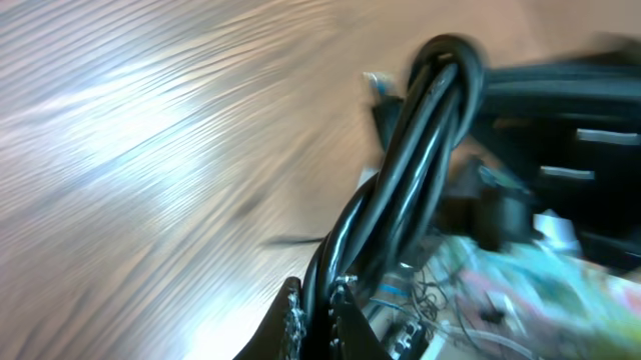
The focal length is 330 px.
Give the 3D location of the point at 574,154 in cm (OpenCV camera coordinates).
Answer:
(10.6, -1.1, 13.4)

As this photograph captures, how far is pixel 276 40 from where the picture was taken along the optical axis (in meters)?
0.419

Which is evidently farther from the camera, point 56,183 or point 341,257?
point 56,183

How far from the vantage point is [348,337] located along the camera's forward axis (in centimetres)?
6.2

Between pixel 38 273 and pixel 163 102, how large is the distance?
196mm

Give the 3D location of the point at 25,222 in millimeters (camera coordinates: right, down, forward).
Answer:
(-262, 37, 286)

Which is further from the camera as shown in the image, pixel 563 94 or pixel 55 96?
pixel 55 96

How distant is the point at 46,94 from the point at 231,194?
19.6cm

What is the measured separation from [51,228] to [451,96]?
0.353 m

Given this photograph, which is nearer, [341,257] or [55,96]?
[341,257]

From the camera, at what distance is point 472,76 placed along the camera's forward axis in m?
0.105

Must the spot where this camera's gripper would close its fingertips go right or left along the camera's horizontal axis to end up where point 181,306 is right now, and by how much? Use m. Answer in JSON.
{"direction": "left", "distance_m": 0.148}

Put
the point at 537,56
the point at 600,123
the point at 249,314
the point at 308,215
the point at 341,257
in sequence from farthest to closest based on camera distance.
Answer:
1. the point at 537,56
2. the point at 308,215
3. the point at 249,314
4. the point at 600,123
5. the point at 341,257

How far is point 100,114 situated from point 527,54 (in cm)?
82.6

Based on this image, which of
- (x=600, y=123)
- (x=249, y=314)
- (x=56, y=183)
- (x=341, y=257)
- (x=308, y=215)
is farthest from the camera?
(x=308, y=215)

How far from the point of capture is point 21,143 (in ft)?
0.943

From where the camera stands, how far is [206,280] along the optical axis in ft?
1.181

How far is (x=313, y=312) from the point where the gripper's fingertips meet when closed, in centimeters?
1.0

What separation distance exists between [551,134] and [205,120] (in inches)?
12.98

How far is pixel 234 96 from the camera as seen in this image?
1.271 ft

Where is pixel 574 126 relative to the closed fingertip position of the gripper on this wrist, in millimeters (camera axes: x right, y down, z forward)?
(103, -56, 35)

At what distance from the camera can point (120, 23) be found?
0.331 meters

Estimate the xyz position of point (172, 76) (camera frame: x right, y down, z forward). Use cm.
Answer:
(-16.2, -11.4, 35.4)

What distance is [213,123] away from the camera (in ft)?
1.225

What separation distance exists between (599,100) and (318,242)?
1.147 ft

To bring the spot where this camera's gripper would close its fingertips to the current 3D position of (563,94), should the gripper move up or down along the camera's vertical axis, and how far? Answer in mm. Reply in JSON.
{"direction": "up", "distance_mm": 67}

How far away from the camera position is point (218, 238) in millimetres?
369
